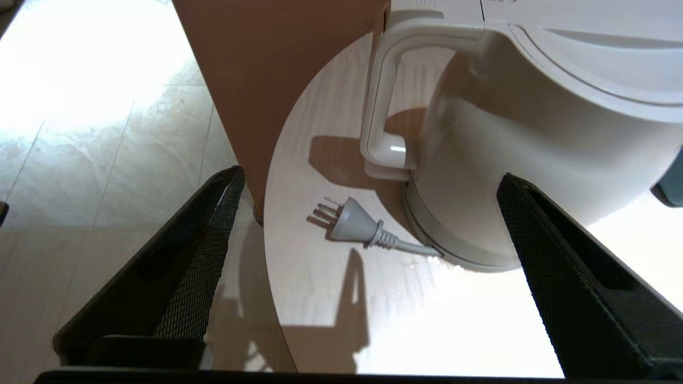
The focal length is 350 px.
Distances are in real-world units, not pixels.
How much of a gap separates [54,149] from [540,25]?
1639 mm

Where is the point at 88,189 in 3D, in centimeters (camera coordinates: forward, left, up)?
(123.2, 89.6, 3.3)

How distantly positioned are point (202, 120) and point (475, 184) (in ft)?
4.460

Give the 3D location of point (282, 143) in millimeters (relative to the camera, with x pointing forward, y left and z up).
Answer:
(366, 62, 57)

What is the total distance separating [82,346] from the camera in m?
0.067

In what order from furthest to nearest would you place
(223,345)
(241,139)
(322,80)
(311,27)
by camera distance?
1. (223,345)
2. (241,139)
3. (311,27)
4. (322,80)

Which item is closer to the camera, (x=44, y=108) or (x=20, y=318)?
(x=20, y=318)

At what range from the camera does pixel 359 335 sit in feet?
0.929

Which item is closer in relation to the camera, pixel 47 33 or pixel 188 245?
pixel 188 245

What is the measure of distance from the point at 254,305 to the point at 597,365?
1.079 metres

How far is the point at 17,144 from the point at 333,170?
1.563 metres

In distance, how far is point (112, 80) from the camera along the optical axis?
147.6cm

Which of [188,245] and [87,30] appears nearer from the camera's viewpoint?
[188,245]

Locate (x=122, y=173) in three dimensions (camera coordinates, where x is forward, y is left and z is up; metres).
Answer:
(1.264, 0.797, 0.092)

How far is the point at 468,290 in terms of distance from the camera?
305mm

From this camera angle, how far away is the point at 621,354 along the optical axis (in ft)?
0.242

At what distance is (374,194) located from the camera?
1.118 ft

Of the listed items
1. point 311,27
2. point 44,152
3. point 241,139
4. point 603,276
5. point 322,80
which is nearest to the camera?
point 603,276

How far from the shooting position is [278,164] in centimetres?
35.4

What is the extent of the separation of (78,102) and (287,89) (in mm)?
1245

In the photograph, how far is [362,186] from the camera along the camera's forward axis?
1.132ft

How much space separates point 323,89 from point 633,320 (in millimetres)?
368

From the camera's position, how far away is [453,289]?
1.000 ft
